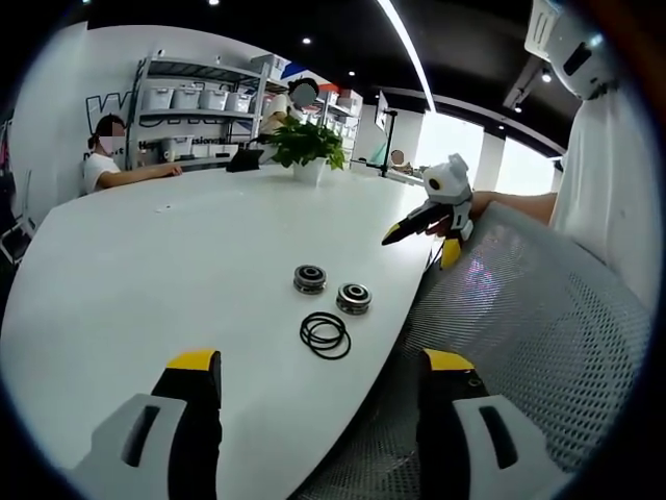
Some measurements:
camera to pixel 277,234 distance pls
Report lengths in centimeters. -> ~41.8 cm
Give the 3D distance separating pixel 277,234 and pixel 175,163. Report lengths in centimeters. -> ~204.4 cm
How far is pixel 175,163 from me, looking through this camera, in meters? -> ~1.641 m
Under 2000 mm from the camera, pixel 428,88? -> nope
